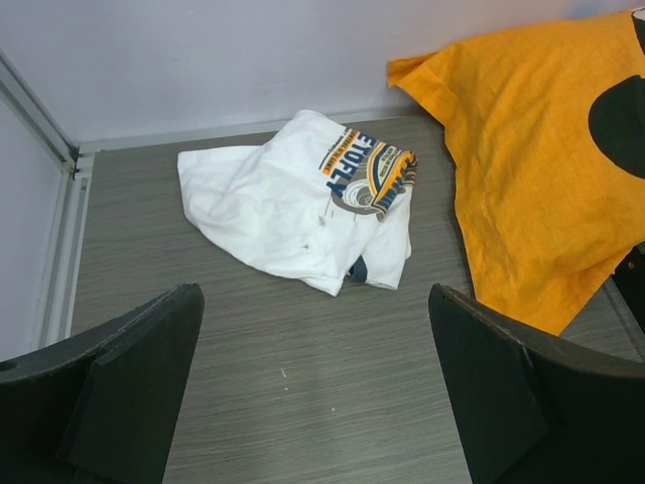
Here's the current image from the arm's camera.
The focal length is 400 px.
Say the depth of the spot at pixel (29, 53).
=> Around 48.9 cm
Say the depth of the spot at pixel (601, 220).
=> Around 43.2 cm
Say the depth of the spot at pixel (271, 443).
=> Around 40.8 cm
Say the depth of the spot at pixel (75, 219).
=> Around 54.1 cm
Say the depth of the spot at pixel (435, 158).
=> Around 59.6 cm
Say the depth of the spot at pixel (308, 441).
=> Around 41.0 cm
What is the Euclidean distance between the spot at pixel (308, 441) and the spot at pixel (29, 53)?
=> Around 57.1 cm
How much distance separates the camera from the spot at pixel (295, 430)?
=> Around 41.5 cm
